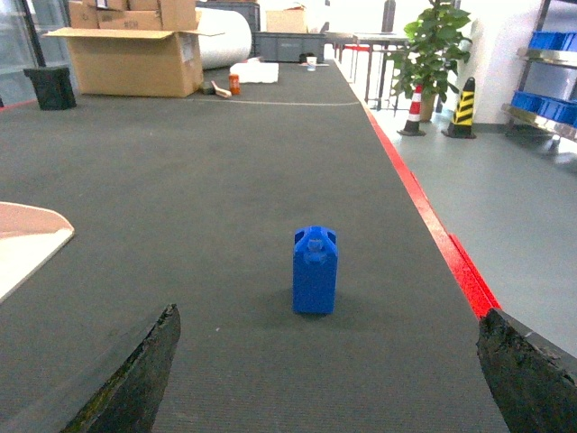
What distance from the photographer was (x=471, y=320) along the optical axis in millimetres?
390

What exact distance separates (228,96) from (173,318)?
152.3 cm

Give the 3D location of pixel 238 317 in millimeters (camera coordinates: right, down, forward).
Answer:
(-61, 100, 390)

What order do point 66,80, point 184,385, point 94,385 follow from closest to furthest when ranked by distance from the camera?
point 94,385, point 184,385, point 66,80

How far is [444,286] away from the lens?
0.44 meters

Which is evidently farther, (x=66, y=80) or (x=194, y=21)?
(x=194, y=21)

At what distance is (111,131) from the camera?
3.411 feet

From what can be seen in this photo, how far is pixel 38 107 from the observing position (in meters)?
1.29

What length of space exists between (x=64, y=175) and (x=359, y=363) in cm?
72.1

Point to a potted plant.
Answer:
[433, 50]

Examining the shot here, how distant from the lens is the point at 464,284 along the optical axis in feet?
1.45

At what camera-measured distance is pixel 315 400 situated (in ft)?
1.00

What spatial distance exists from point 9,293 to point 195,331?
23.7cm

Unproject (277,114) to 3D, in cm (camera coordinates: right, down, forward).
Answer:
(-6.3, -39.1, 126.3)

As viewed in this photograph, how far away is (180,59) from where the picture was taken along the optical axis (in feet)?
4.67

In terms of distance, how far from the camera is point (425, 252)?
513 mm

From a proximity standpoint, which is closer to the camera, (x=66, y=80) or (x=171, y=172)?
(x=171, y=172)
